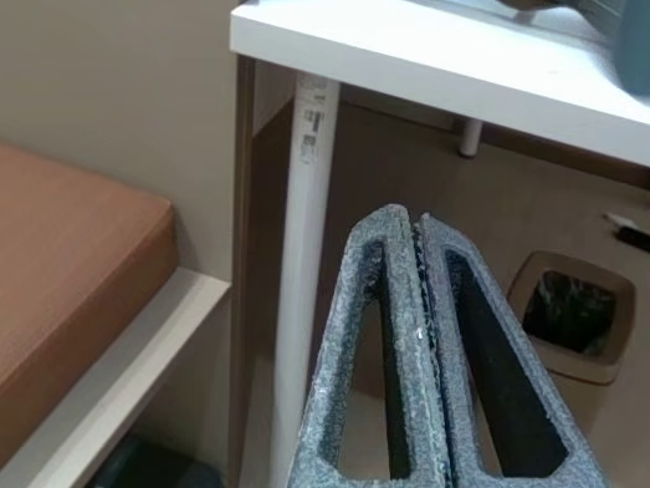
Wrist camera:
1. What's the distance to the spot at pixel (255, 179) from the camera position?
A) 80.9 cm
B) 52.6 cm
A
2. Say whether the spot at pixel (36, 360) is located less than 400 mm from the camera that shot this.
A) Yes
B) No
B
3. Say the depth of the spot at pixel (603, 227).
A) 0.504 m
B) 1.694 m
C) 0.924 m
B
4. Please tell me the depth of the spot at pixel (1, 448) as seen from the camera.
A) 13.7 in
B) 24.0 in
B
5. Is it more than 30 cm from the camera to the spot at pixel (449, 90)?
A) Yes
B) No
A
